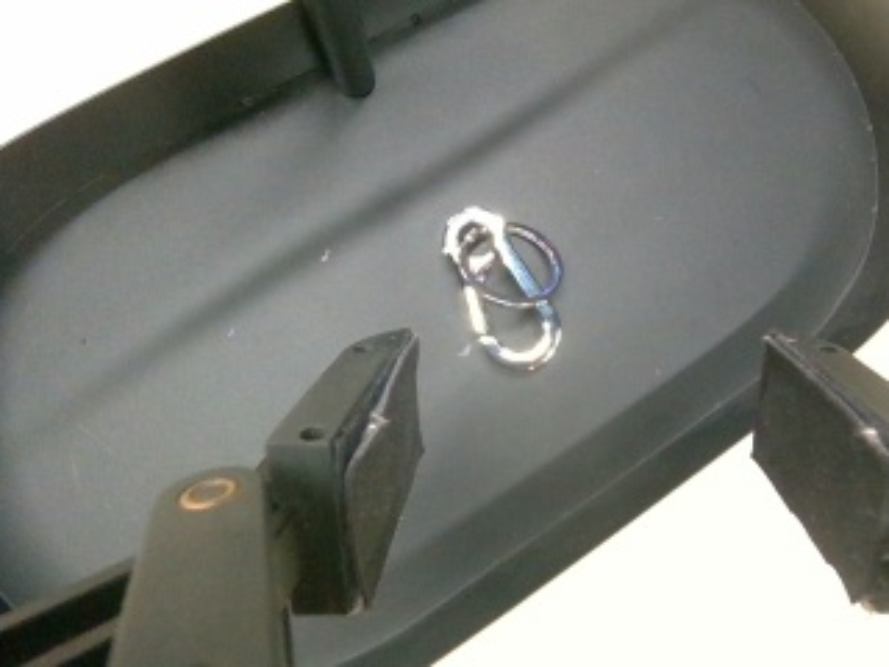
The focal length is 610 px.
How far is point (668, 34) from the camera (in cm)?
19.4
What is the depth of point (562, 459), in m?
0.177
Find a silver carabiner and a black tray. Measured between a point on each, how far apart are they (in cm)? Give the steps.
Silver carabiner: at (476, 229), depth: about 17.8 cm
Black tray: at (193, 237), depth: about 16.5 cm
Gap in the image plane: about 7.7 cm
Depth gap = 17.8 - 16.5 = 1.3 cm
Total distance = sqrt(gap in the image plane^2 + depth gap^2) = sqrt(7.7^2 + 1.3^2) = 7.8 cm
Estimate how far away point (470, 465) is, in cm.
17.3
